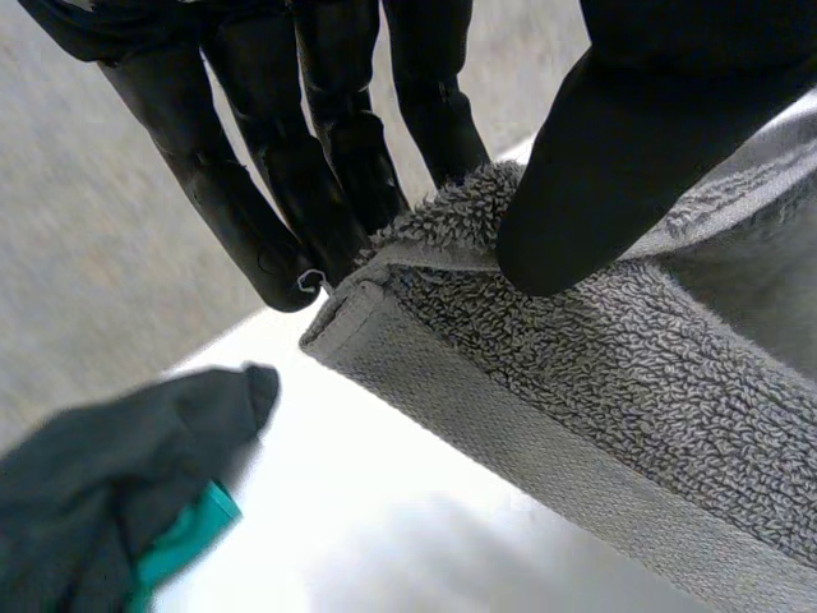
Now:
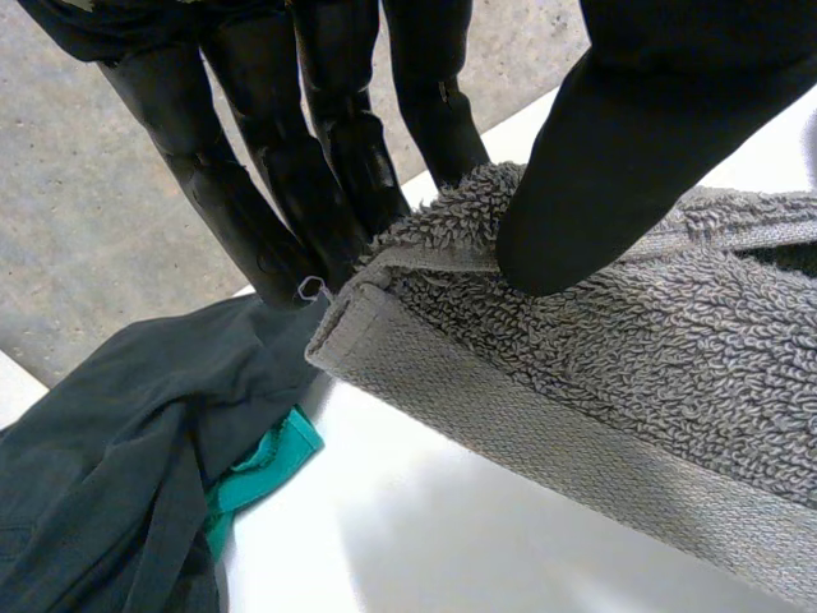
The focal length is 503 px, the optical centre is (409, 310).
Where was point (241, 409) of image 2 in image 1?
[163, 486]
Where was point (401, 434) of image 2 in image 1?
[307, 500]
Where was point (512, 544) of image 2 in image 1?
[388, 585]
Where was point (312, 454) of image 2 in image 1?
[230, 524]
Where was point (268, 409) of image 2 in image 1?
[188, 484]
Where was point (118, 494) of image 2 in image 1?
[44, 573]
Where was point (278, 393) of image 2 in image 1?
[198, 470]
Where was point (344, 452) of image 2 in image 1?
[257, 520]
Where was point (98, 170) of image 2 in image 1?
[29, 264]
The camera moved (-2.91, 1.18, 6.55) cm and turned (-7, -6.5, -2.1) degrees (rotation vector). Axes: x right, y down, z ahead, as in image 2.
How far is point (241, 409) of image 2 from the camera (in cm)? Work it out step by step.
Match in image 1: (163, 486)
Lens distortion: small
With the camera's turn undone = (163, 486) rotated by (7, 6.5, 2.1) degrees = (232, 406)
Parallax in x = 232 − 241 = -9 px, too small to triangulate
Estimated depth ≈ 30.2 cm
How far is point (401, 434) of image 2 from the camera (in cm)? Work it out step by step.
Match in image 1: (307, 500)
Lens distortion: small
With the camera's turn undone = (307, 500) rotated by (7, 6.5, 2.1) degrees = (363, 427)
Parallax in x = 363 − 401 = -38 px
Pixels from centre = 363 − 409 = -46 px
Depth = (focal length × move right − pixels from centre × move ahead) / parallax = (503 × (-2.91) − (-46) × 6.55) / (-38) = (-1463.73 − (-301.3)) / (-38) = -1162.43 / (-38) = 30.6 cm
